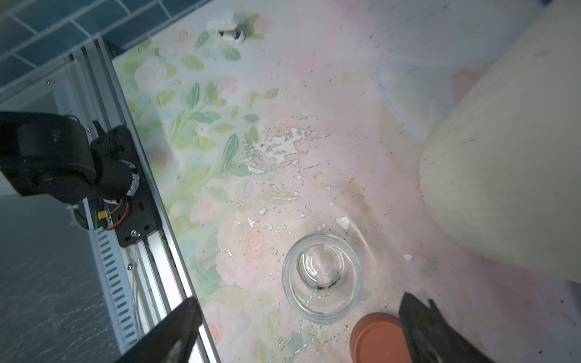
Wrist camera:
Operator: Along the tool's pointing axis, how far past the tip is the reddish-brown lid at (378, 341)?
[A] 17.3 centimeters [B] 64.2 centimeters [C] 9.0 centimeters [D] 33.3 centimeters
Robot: C
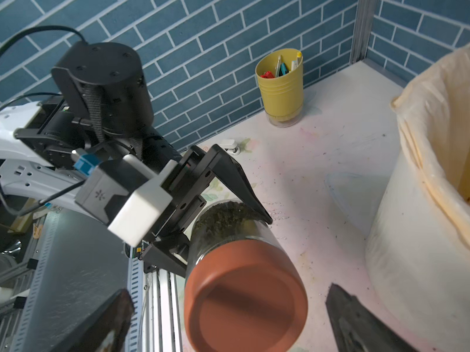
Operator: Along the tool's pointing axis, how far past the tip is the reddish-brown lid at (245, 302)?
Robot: 1.5 centimeters
